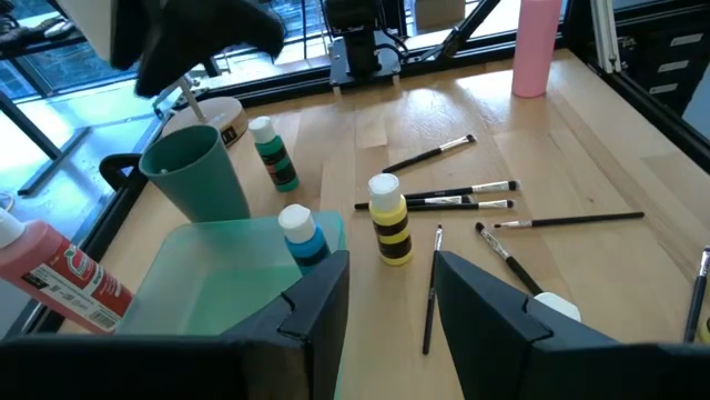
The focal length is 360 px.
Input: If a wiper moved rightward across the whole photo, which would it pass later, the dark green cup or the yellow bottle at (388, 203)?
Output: the yellow bottle
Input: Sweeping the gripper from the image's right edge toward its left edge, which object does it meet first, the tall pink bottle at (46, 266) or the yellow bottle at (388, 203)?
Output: the yellow bottle
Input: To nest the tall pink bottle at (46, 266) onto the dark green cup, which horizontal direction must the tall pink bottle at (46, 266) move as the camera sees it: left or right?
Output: right
